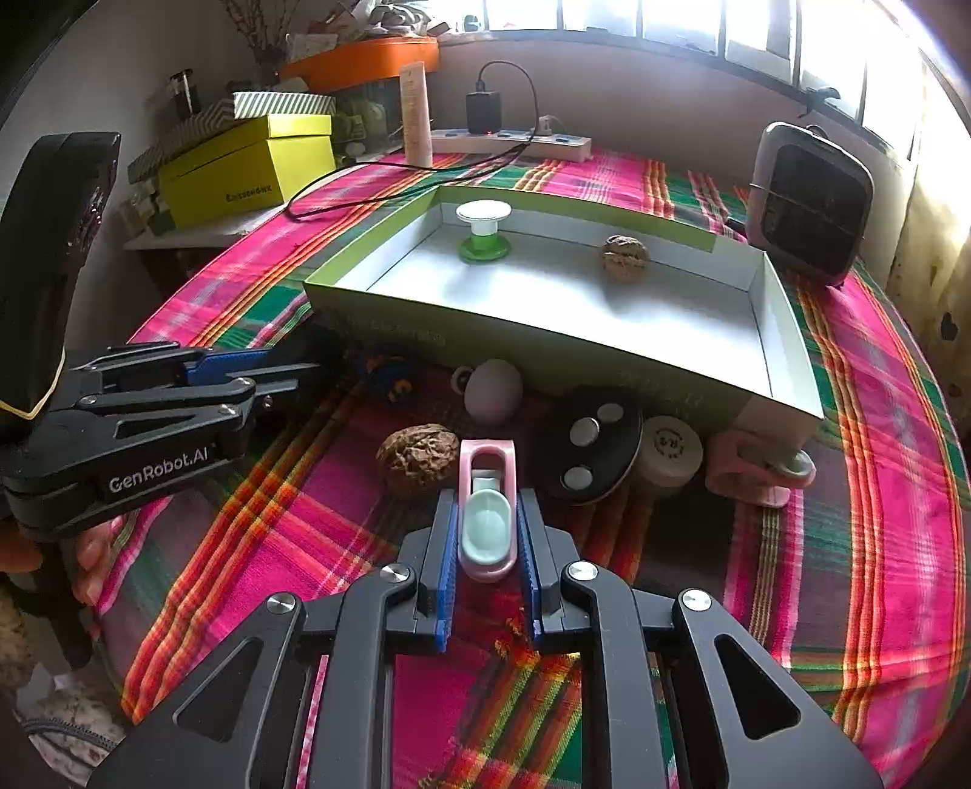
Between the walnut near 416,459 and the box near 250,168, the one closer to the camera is the walnut.
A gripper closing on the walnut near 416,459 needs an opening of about 0.029 m.
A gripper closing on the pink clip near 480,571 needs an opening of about 0.017 m.
